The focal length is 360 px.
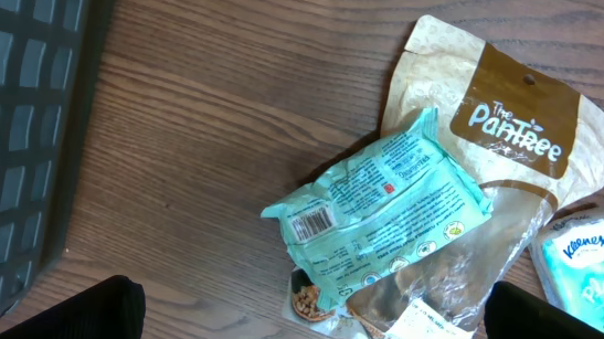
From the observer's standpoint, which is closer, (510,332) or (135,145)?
(510,332)

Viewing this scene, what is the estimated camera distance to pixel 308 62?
251mm

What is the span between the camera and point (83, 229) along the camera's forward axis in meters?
0.295

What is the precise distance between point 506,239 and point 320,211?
111 mm

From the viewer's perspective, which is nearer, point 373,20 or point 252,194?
point 373,20

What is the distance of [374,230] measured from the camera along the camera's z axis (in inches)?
8.56

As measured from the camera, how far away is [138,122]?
0.902ft

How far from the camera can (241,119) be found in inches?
10.38

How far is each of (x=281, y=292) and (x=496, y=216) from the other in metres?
0.163

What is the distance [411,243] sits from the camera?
0.688ft

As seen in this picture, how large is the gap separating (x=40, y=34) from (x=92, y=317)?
184 millimetres

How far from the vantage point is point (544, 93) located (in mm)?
213

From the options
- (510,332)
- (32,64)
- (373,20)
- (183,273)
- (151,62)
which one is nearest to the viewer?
(510,332)

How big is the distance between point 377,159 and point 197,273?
17.1 centimetres

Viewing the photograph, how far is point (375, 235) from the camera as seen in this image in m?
0.217

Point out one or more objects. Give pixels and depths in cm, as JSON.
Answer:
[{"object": "small Kleenex pack", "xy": [591, 269], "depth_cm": 21.6}, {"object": "worktop", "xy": [232, 61], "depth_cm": 25.9}, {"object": "dark lattice basket", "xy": [11, 137], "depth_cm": 19.8}, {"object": "glossy brown-and-cream Pantree pouch", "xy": [509, 137], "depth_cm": 20.4}, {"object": "teal packet", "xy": [381, 210], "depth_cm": 21.6}]

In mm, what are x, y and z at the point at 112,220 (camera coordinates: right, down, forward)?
(-152, 41, 290)

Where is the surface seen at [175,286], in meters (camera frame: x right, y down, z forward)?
(-0.102, 0.095, 0.291)
